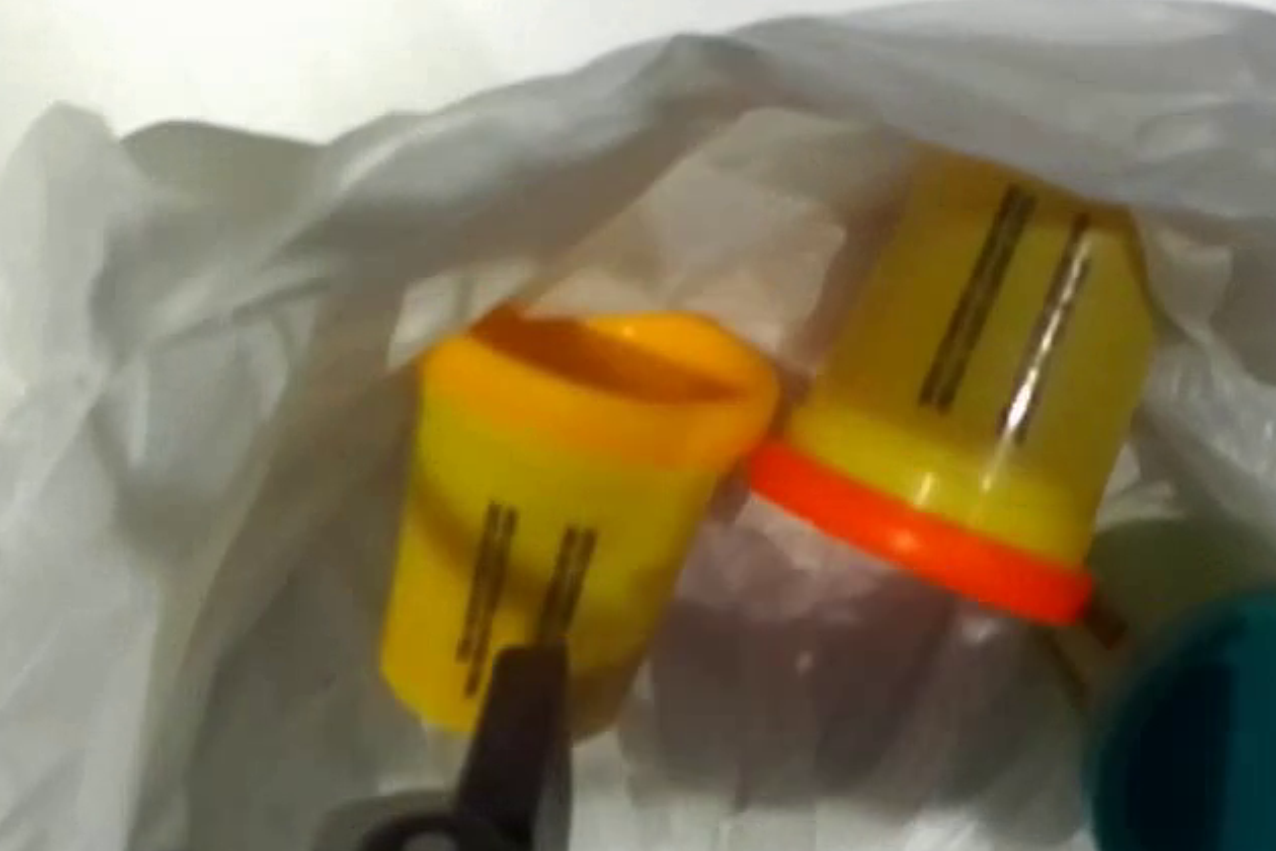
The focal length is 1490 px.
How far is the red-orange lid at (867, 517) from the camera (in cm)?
19.5
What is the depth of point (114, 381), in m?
0.16
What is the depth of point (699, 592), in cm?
23.7
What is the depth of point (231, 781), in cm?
23.9
